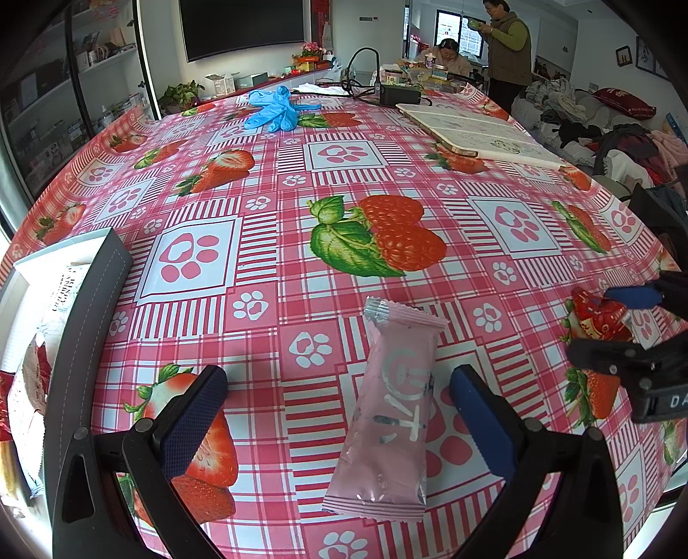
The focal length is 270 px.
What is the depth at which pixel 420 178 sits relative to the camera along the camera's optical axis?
0.711 ft

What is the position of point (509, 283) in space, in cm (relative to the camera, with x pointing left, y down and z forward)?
(-11.1, -0.4, 14.4)

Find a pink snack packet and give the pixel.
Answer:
(391, 413)

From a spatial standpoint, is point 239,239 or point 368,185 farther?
point 368,185

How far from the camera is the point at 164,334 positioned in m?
0.124

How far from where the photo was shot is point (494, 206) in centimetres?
19.5

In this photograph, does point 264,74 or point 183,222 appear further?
point 264,74

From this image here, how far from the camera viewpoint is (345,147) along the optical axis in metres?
0.257

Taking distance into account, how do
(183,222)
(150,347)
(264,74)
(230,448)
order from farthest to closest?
(264,74)
(183,222)
(150,347)
(230,448)

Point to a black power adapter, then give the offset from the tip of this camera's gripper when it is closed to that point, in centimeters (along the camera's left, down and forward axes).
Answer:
(400, 93), offset (-11.0, -37.8, 22.9)

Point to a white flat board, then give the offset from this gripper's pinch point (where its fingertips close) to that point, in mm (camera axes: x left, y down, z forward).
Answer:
(477,133), offset (-204, -260, 165)

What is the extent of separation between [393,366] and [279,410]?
2.07 inches

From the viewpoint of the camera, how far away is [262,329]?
0.419 feet

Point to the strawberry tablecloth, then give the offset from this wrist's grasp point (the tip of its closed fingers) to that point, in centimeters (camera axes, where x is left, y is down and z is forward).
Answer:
[275,181], offset (5.4, -12.9, 8.4)

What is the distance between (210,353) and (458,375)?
11.7cm

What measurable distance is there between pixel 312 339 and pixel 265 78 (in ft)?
9.568

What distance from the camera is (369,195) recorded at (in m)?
0.197

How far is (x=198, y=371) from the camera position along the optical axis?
0.113 metres

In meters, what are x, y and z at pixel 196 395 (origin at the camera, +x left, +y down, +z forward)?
(0.051, 0.039, 0.080)

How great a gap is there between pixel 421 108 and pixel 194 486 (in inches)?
20.46

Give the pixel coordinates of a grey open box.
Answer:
[86, 301]

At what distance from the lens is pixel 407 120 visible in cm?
33.4
